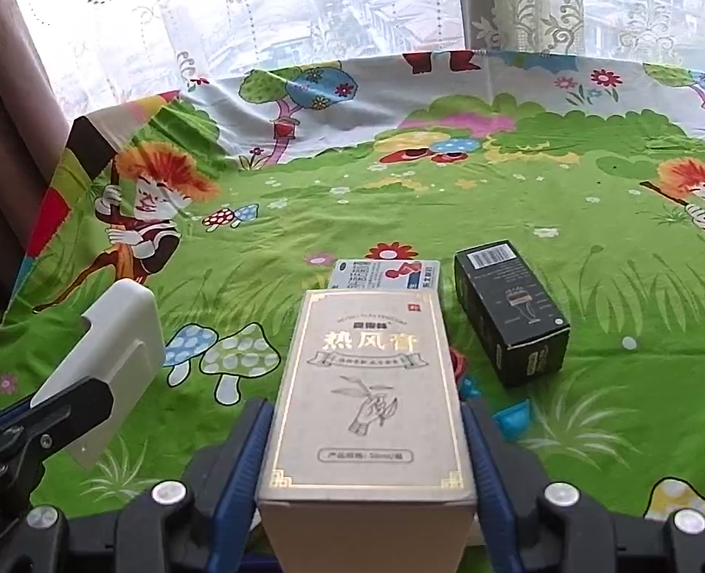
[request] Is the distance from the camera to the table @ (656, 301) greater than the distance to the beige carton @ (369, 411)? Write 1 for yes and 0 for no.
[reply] 1
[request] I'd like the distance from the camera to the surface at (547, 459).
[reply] Roughly 20.7 cm
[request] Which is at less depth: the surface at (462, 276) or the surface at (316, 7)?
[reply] The surface at (462, 276)
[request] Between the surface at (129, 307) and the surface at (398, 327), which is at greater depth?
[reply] The surface at (129, 307)
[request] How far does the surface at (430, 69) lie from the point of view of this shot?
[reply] Roughly 56.7 cm
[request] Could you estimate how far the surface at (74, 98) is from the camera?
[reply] Roughly 63.6 cm
